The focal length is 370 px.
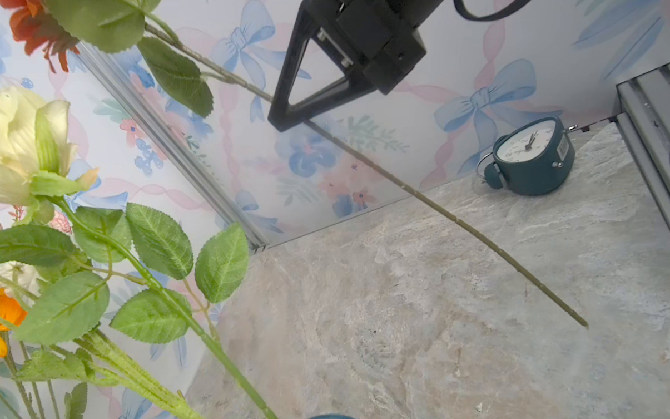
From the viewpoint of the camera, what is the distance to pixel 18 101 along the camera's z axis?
0.187m

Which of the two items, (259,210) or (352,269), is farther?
(259,210)

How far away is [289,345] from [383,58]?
1.570 ft

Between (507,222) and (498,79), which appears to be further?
(498,79)

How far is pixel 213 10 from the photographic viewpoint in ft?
2.093

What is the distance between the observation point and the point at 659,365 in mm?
364

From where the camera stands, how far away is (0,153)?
6.88 inches

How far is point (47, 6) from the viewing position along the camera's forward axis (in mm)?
174

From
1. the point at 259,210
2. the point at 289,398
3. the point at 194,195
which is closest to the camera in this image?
the point at 289,398

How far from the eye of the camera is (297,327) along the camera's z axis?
0.623 metres

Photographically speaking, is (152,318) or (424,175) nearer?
(152,318)

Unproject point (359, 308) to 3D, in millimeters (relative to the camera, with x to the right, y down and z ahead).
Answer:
(34, 144, 580)

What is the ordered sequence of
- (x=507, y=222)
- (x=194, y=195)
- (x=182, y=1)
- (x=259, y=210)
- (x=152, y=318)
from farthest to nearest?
(x=259, y=210) → (x=194, y=195) → (x=182, y=1) → (x=507, y=222) → (x=152, y=318)

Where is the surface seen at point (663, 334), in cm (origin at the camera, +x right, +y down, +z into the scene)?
(27.9, 10.5, 38.0)

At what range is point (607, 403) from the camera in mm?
359

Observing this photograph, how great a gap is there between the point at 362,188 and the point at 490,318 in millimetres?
399

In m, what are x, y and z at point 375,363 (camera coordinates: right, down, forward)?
(0.050, 0.193, 0.498)

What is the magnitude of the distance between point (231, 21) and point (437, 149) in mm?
416

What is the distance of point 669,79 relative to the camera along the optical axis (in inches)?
23.42

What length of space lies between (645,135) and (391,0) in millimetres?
472

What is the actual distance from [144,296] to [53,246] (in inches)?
2.34

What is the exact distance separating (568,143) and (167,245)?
1.726 feet

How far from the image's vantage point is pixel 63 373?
20.1cm
